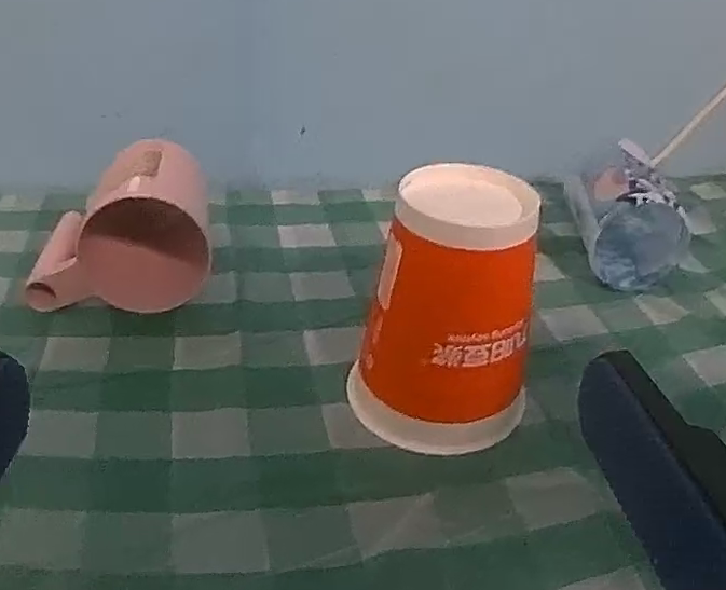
(1) Checking: how far is the orange paper cup from my camera right now? I need it in centimetres. Return JSON.
Solution: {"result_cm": 26.6}
(2) Give the pixel coordinates of a green checked tablecloth. Return JSON.
Solution: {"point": [197, 512]}
